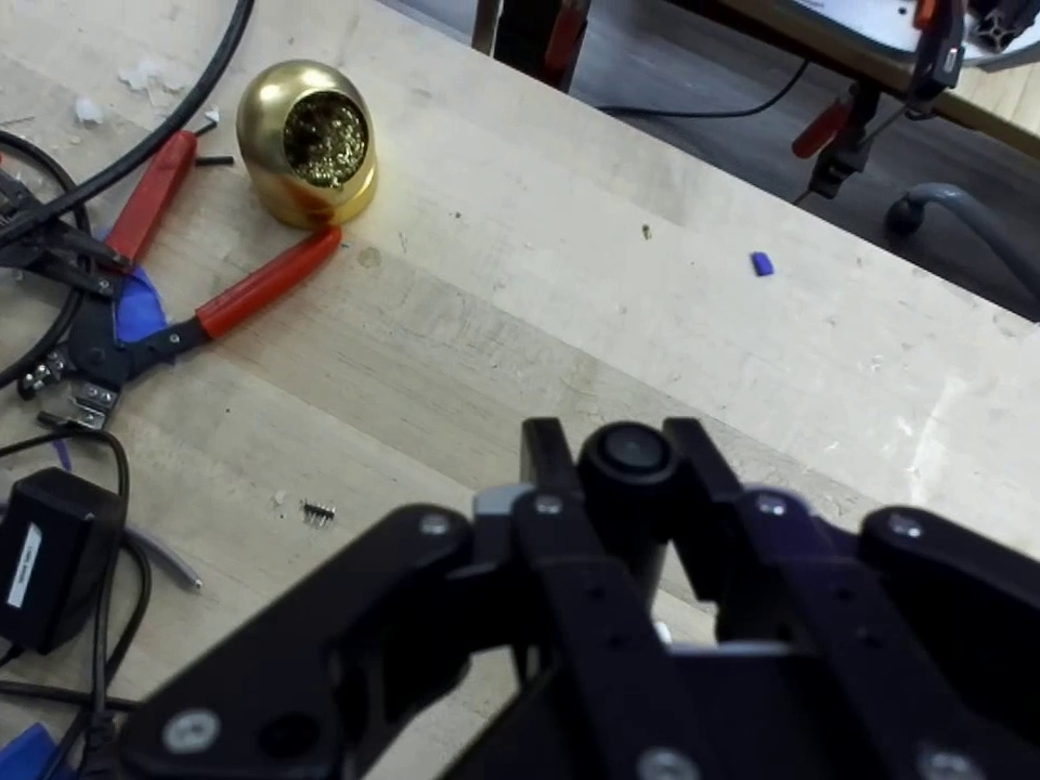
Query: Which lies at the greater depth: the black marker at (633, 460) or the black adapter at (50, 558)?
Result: The black adapter
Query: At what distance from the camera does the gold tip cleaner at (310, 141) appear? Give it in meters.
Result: 0.383 m
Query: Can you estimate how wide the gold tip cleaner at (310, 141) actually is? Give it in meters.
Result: 0.065 m
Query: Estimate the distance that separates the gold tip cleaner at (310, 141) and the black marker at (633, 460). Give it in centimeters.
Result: 29.3 cm
